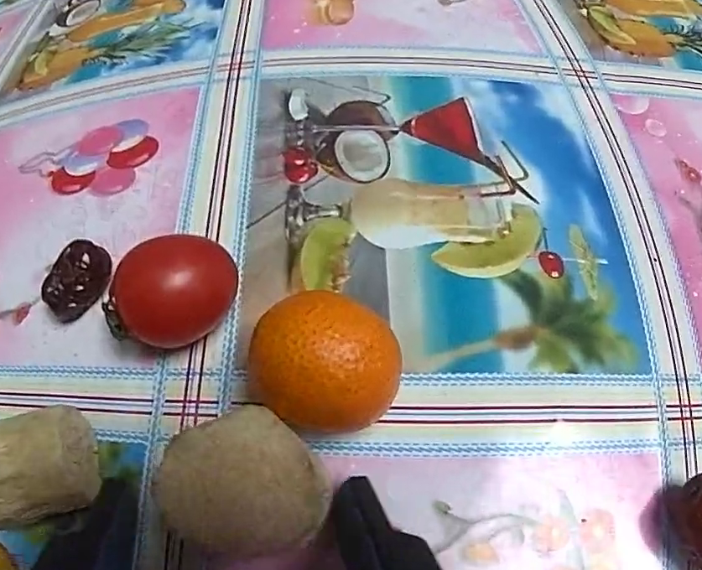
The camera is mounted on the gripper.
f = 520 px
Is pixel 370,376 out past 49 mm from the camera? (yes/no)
Yes.
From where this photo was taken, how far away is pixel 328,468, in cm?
Roughly 12.3 cm from the viewpoint.
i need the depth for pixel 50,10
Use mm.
Approximately 257 mm.
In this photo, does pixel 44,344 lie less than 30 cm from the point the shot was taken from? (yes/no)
Yes.
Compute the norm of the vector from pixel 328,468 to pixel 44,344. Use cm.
I get 9.8 cm.
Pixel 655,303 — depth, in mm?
The camera is 143 mm from pixel 655,303.
